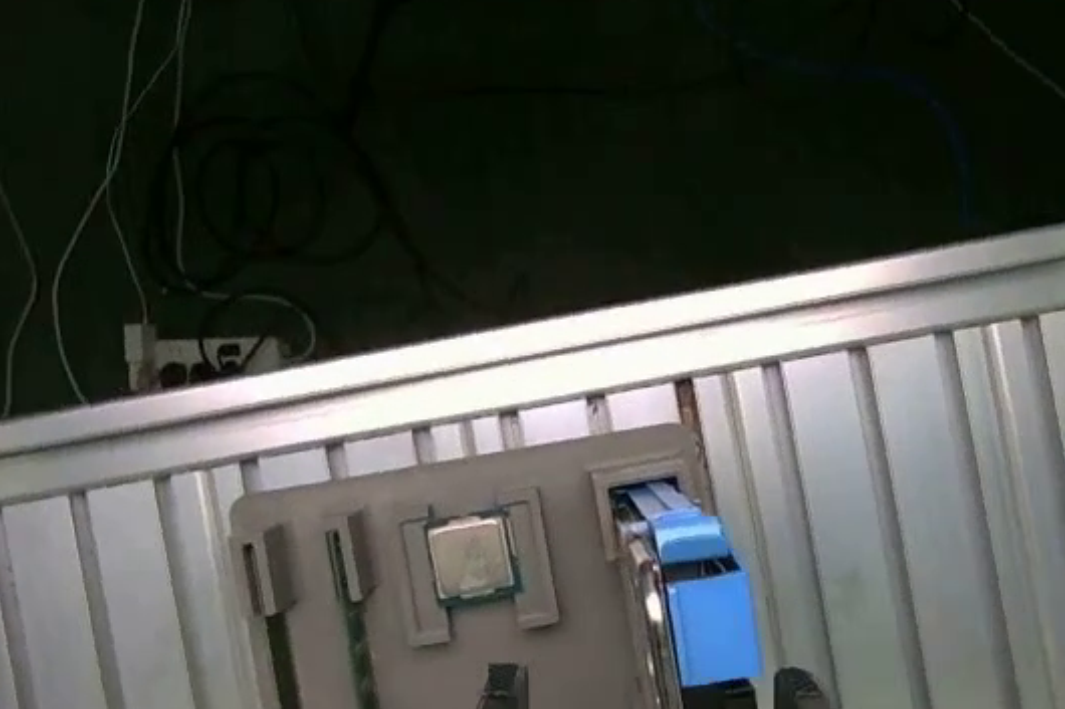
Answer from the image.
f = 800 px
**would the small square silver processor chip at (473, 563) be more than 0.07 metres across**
No

